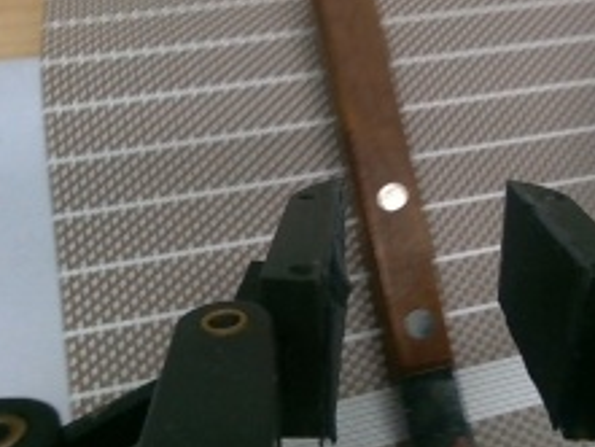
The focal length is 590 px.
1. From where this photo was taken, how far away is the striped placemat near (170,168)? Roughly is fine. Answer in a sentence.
From the lens, the striped placemat near (170,168) is about 140 mm away.
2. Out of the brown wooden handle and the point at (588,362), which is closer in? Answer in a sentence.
Of the two, the brown wooden handle and the point at (588,362), the one nearest the camera is the point at (588,362).
